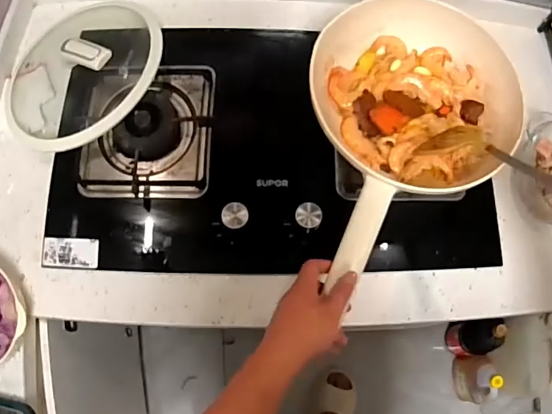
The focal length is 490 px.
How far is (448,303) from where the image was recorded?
699 millimetres

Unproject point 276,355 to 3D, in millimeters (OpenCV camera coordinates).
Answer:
(-2, 139, 449)

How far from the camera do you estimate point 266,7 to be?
850 millimetres

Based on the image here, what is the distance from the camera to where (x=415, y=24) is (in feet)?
2.357

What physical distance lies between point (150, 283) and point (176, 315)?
2.30 inches

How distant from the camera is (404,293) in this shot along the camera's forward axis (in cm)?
70.7

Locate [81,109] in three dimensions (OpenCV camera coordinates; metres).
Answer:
(-0.313, -0.147, 0.726)

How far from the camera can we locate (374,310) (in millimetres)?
698

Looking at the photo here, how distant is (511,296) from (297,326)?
41.8 cm

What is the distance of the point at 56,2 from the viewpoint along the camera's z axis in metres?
0.824

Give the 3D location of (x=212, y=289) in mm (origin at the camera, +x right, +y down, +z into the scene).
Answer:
(-94, 119, 708)

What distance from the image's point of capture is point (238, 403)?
0.409 metres

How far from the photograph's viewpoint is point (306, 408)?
4.433 ft

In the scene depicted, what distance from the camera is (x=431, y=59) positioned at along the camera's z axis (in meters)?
0.717

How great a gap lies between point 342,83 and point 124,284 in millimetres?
427
